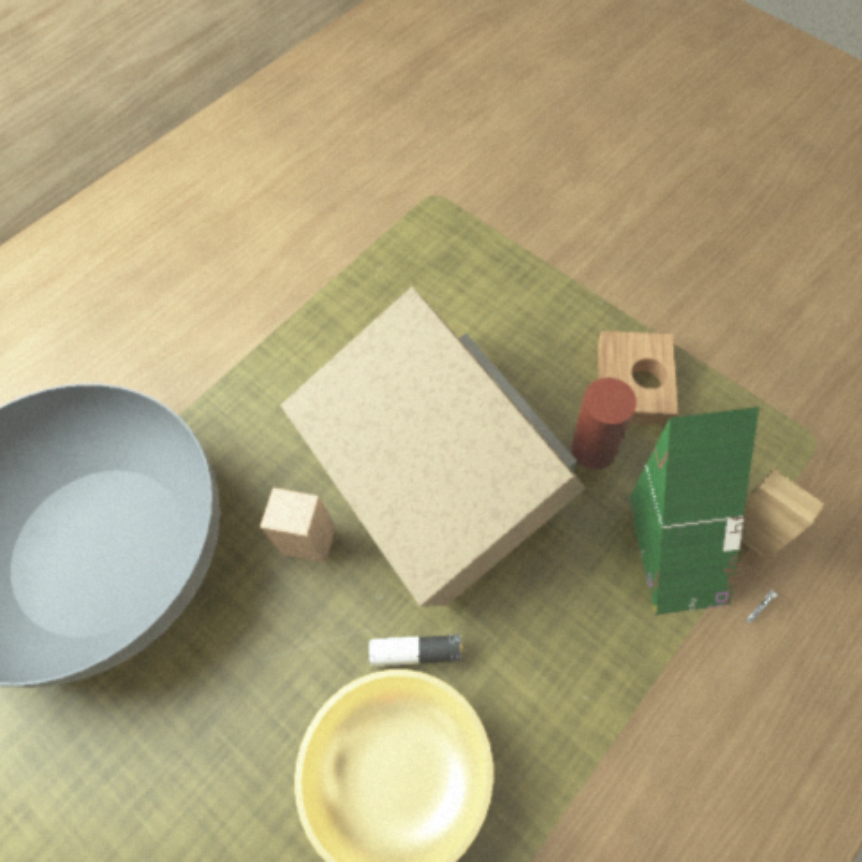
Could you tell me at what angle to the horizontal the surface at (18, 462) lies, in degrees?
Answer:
50°
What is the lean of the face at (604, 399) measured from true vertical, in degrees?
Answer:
90°
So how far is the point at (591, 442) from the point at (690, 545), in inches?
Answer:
3.2in
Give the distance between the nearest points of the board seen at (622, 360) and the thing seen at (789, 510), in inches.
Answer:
2.6in
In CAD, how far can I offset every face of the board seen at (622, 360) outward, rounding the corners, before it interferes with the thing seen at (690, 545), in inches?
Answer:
1.8in
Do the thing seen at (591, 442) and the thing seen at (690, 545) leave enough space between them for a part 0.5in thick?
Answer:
Yes
